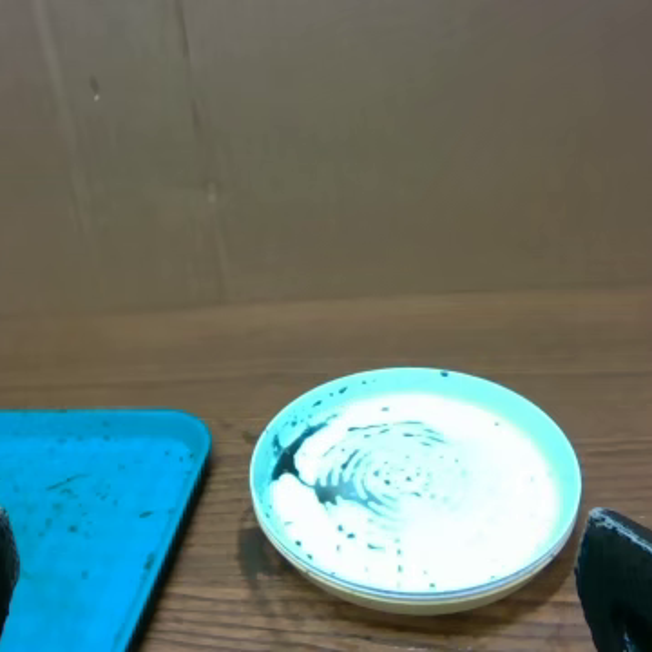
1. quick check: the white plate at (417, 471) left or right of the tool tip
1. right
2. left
1.
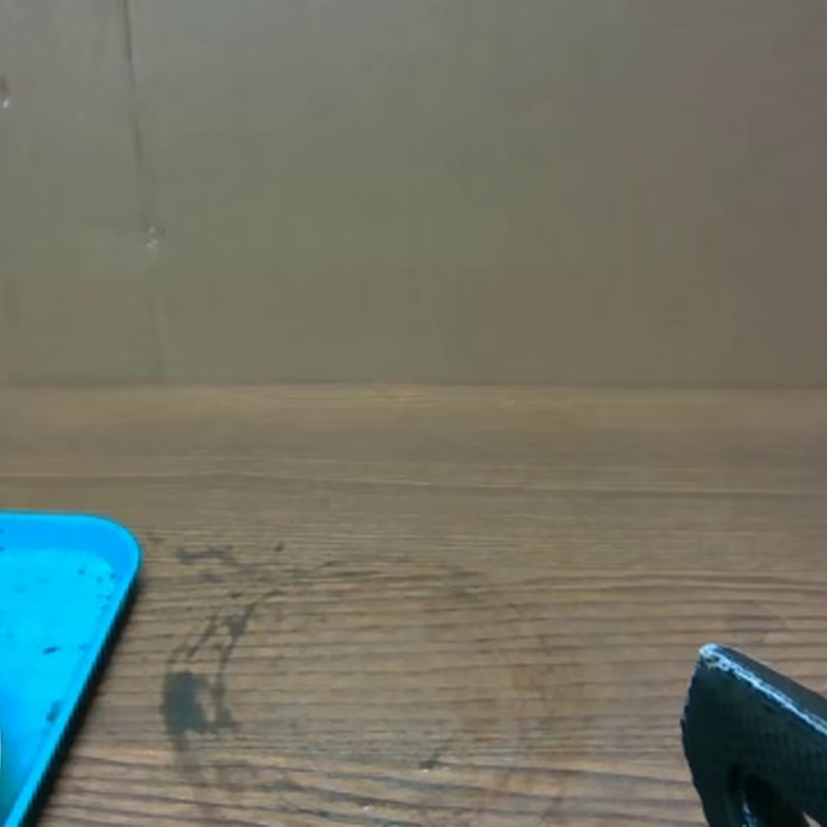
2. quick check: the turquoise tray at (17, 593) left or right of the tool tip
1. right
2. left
2.
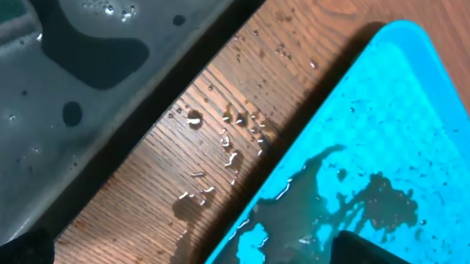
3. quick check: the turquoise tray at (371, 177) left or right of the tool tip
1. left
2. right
2.
